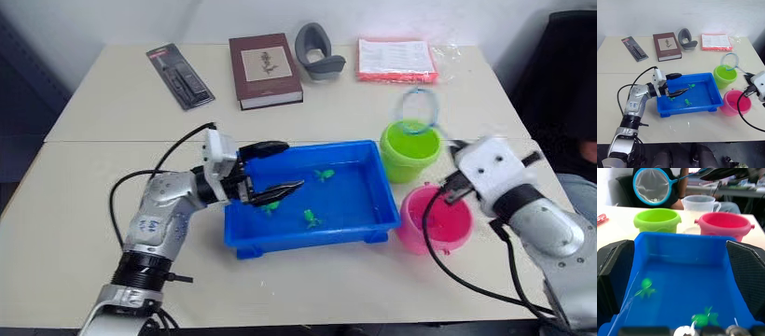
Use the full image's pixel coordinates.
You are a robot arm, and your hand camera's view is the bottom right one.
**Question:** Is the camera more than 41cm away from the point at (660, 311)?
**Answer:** nope

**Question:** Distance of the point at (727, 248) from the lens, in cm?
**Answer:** Somewhere near 10.1cm.

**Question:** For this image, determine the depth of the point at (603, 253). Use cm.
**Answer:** I'd say 6.6cm.

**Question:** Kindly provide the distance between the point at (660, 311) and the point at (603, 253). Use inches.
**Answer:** Roughly 7.1in in a straight line.

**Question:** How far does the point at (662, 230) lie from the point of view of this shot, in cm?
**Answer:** Approximately 33.2cm.

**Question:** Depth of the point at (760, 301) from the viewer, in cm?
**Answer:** Estimated at 6.7cm.

